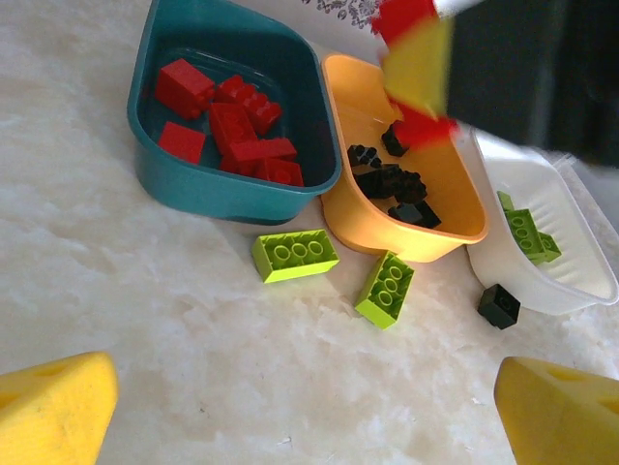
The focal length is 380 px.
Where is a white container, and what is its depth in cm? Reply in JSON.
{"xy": [499, 263], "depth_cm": 38.3}
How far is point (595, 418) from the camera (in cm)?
6.4
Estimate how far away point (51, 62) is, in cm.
32.8
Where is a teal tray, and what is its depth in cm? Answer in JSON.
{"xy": [220, 36], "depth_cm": 40.4}
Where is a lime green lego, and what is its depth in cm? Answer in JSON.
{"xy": [288, 256], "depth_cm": 29.5}
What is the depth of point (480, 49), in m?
0.127
